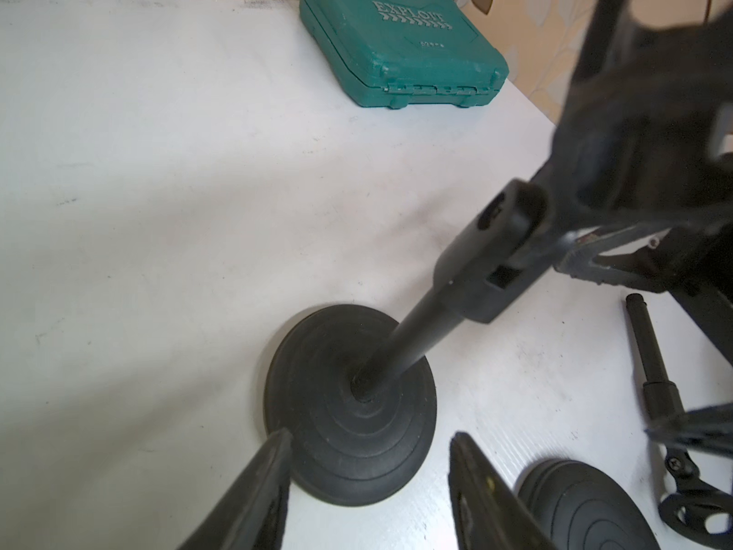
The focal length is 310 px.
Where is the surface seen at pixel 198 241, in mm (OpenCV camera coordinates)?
(-118, -22, 217)

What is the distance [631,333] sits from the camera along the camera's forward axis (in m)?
0.324

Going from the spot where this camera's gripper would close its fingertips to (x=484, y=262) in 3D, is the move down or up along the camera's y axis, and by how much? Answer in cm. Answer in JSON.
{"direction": "up", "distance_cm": 5.3}

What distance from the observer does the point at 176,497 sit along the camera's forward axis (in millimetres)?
152

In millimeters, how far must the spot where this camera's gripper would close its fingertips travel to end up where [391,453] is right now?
103

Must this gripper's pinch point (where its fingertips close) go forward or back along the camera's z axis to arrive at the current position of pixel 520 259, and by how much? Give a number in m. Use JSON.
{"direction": "back", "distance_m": 0.021}

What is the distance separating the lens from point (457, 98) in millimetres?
410

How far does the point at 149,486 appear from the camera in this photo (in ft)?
0.494

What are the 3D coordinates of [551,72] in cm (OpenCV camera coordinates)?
(34.4, -35.2, 56.2)

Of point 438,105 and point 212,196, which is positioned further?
point 438,105

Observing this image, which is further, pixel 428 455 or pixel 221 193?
pixel 221 193

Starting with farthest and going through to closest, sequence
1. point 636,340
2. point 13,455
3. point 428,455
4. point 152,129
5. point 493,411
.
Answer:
point 636,340 > point 152,129 > point 493,411 > point 428,455 > point 13,455

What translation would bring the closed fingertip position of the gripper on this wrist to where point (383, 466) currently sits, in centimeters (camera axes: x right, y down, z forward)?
(0.8, 5.5, 8.4)

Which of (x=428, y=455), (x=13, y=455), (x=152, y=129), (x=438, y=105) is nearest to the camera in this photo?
(x=13, y=455)

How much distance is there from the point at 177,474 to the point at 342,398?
0.296 feet

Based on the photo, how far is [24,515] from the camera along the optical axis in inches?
5.28

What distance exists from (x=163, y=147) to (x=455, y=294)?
262mm

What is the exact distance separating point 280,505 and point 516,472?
7.66 inches

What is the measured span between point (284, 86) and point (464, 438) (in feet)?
1.162

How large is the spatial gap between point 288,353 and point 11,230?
0.176 metres

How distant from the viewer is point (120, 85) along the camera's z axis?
25.8 centimetres

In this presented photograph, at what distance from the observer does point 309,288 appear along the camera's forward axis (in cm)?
22.7

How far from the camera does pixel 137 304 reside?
18.6 cm

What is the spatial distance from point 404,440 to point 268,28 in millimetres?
439

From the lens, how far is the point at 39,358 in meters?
0.160

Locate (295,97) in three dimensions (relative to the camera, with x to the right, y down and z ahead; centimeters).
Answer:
(-7.5, -17.6, 32.6)

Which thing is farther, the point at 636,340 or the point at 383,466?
the point at 636,340
